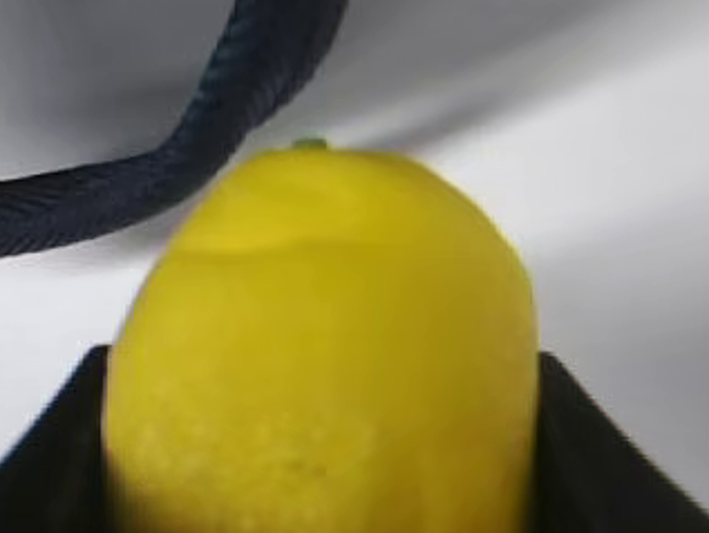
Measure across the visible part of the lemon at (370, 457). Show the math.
True size ≈ 3.6 cm
Opposite edges: (106, 457), (528, 457)
Apparent size = 528 - 106 = 422 px
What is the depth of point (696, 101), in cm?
20.1
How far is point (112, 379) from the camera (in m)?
0.10
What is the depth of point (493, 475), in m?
0.09
